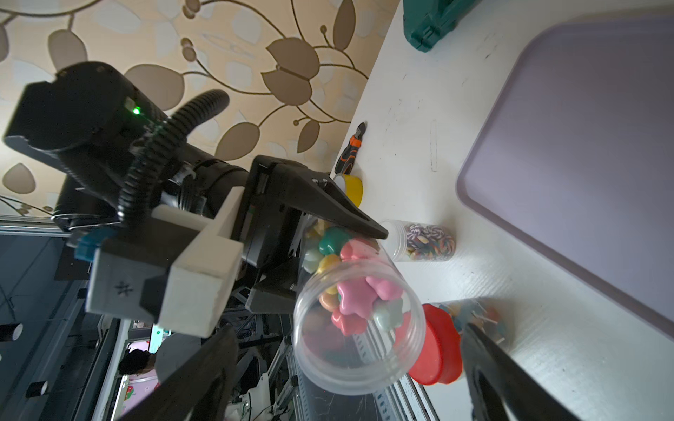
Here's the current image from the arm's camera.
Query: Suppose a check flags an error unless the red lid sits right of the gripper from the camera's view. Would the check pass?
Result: Yes.
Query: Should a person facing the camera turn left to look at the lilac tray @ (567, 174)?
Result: Yes.
